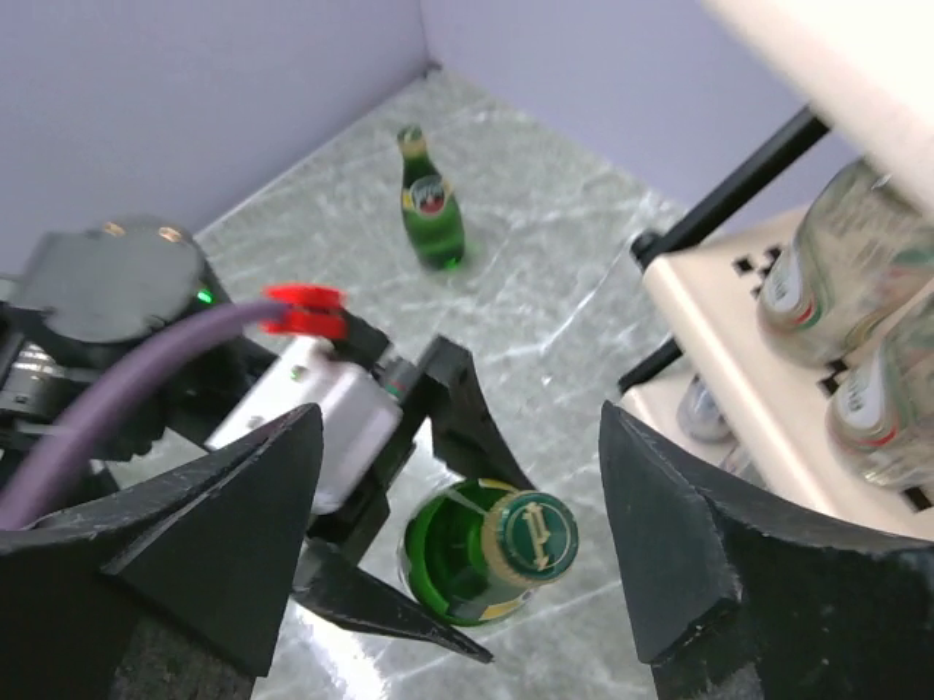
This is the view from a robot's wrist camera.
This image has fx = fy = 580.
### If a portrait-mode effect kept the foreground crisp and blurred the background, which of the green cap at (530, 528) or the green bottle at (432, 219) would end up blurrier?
the green bottle

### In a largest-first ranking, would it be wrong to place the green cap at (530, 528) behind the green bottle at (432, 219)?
no

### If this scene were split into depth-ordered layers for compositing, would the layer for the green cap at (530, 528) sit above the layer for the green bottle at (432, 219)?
yes

